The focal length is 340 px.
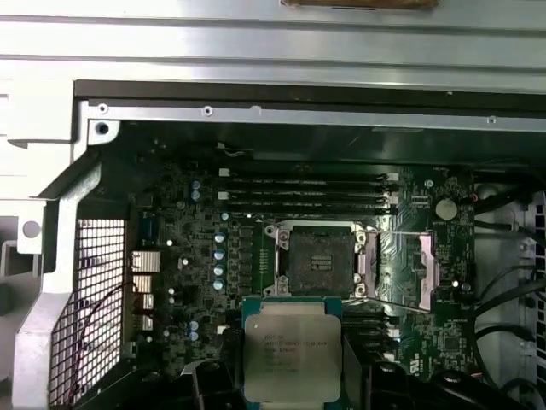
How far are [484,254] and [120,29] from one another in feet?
1.38

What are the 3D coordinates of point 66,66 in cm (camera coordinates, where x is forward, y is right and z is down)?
(33.2, -20.4, -14.1)

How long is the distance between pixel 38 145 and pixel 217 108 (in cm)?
8.7

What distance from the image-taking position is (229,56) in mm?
335

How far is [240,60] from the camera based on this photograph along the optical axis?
13.21 inches

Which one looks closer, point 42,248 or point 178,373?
point 42,248

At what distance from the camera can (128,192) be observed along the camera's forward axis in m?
0.23

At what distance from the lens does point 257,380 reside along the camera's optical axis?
148mm

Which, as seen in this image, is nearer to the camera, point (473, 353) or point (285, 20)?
point (473, 353)

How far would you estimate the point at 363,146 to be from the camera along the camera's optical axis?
25.2cm

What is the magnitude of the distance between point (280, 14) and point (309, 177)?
171mm

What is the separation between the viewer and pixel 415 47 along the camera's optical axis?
0.34 metres

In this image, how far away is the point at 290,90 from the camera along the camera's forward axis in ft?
0.53

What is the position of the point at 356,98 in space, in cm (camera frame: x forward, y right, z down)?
(16.1, 4.0, -5.2)

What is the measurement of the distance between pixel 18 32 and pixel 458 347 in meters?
0.52

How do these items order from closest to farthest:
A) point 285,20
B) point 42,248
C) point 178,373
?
point 42,248 → point 178,373 → point 285,20

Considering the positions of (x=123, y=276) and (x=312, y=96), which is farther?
(x=123, y=276)

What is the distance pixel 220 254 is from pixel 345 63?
22.3 centimetres

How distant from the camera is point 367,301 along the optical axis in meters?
0.31

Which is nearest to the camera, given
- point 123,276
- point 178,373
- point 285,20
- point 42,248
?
point 42,248

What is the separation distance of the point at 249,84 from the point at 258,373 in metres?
0.13

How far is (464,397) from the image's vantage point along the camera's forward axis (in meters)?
0.10

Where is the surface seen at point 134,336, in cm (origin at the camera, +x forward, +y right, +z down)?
(28.4, -11.6, 10.8)
